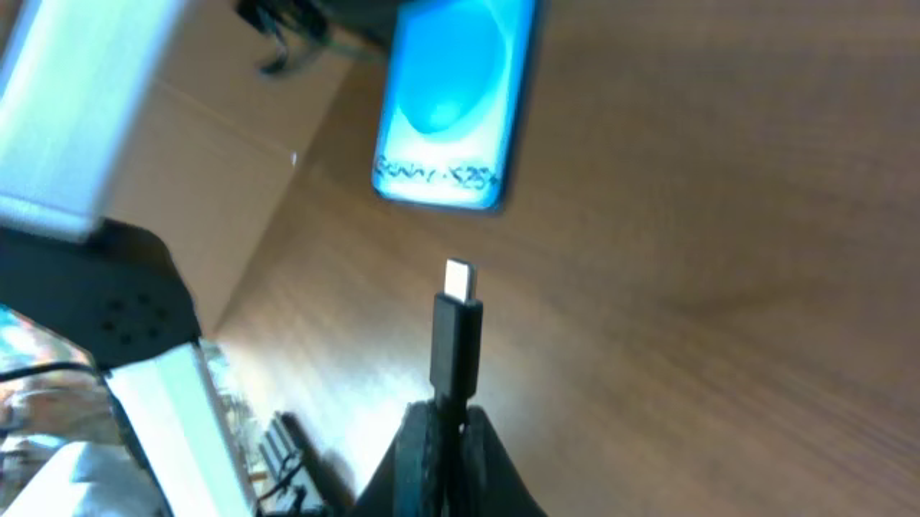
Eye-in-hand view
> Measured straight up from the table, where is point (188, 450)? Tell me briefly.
Its height is 0.221 metres.
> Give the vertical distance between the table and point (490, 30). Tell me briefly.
It's 0.274 metres up.
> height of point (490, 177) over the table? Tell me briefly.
Its height is 0.263 metres.
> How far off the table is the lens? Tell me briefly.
It's 0.382 metres up.
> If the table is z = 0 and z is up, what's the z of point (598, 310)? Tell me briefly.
Its height is 0.000 metres.
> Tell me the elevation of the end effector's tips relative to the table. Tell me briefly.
The drop is 0.304 metres.
